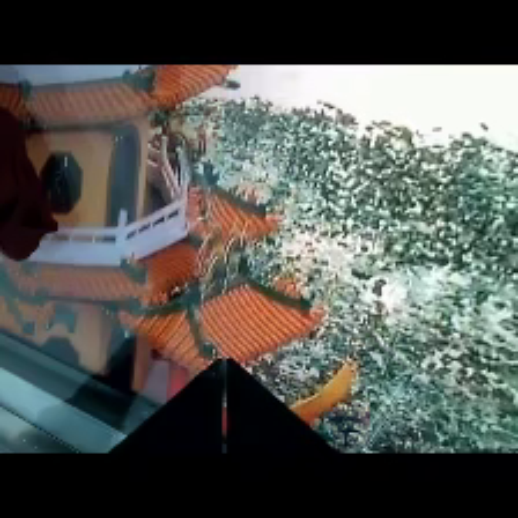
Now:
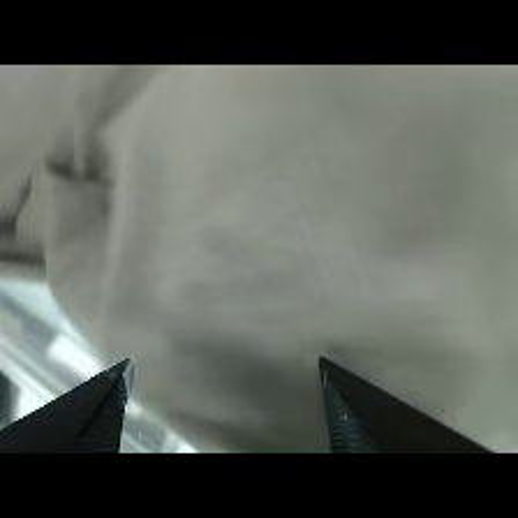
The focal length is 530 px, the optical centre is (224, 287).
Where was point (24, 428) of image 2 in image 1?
on the gripper
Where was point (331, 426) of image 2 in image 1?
on the gripper
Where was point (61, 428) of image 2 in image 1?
on the gripper
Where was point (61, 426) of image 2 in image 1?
on the gripper
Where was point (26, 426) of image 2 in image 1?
on the gripper
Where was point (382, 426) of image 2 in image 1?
on the gripper
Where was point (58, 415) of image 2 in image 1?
on the gripper
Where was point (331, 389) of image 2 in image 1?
on the gripper
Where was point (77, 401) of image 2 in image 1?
on the gripper
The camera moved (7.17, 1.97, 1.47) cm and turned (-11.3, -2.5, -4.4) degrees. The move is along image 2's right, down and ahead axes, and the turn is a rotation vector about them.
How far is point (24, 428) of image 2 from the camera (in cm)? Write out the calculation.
Same point in image 1: it moves with the camera, so can't triangulate
Estimated depth ≈ 13.7 cm
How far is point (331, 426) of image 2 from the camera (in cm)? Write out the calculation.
Same point in image 1: it moves with the camera, so can't triangulate
Estimated depth ≈ 18.2 cm
